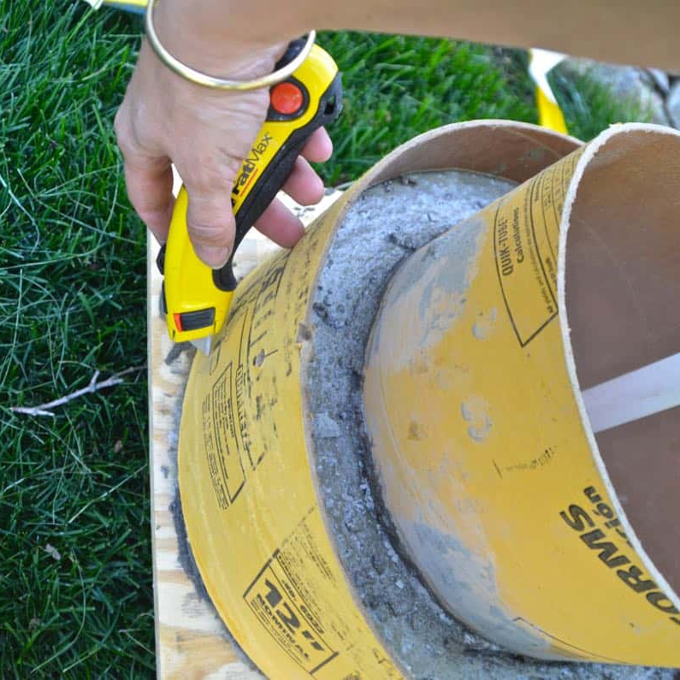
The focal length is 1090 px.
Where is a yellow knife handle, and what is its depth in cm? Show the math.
Position in the image: (247, 194)
Endpoints: (169, 334), (327, 55)
Size in the image = √((327 − 169)² + (334 − 55)²) = 321 px
Physical size ≈ 16.2 cm
Depth = focal length × physical size ÷ size in the image = 1090 × 16.2 ÷ 321 = 55.0 cm
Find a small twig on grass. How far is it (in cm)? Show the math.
Position in the image: (77, 393)
Endpoints: (13, 412), (144, 367)
Size in the image = √((144 − 13)² + (412 − 367)²) = 139 px
Physical size ≈ 9.3 cm
Depth = focal length × physical size ÷ size in the image = 1090 × 9.3 ÷ 139 = 72.9 cm
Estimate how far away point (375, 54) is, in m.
0.954
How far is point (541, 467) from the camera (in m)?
0.422
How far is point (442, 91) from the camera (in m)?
0.978
